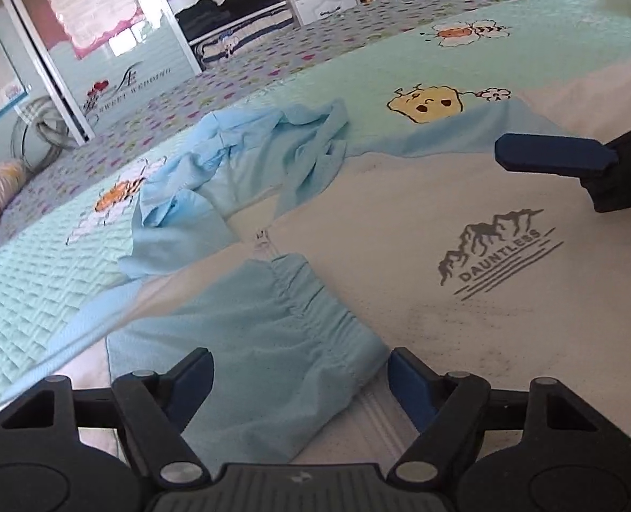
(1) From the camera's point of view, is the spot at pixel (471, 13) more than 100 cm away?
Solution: no
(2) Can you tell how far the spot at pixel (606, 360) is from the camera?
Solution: I'd estimate 11.9 cm.
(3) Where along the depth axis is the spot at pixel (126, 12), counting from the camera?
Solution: Depth: 165.0 cm.
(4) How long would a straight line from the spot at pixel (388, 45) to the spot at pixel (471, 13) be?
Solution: Estimated: 23.6 cm.
